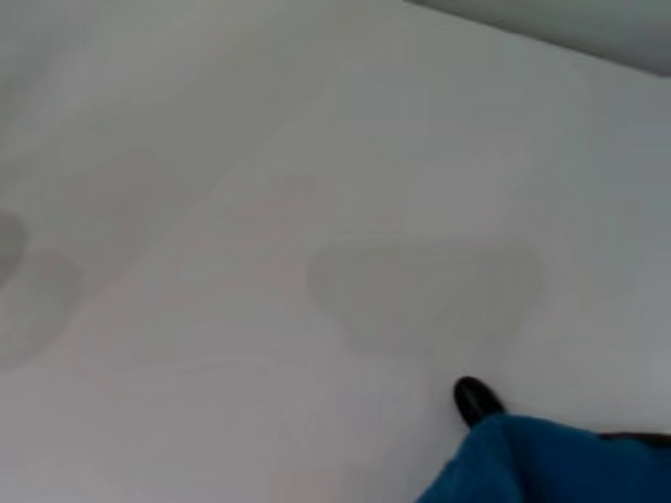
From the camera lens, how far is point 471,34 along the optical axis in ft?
1.262

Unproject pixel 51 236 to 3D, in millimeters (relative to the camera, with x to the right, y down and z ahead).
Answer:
(-165, -10, 365)

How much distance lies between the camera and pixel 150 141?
15.51 inches

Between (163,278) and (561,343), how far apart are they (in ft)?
0.654

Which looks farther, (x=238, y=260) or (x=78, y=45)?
(x=78, y=45)

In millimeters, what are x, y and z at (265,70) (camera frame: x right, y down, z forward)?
(-49, -117, 409)

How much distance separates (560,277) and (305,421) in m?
0.131

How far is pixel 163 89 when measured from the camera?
42.0 cm

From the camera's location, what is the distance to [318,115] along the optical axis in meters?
0.376

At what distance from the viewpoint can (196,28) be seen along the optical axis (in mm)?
450

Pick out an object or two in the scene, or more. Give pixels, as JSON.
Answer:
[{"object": "rag", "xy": [544, 460]}]

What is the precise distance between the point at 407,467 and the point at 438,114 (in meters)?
0.195

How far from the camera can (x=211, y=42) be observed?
0.438m

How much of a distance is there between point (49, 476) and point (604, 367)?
24.3cm

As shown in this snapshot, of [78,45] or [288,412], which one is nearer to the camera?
[288,412]

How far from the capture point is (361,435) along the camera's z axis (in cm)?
26.8

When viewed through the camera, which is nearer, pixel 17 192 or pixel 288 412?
pixel 288 412

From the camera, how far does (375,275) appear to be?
12.18 inches
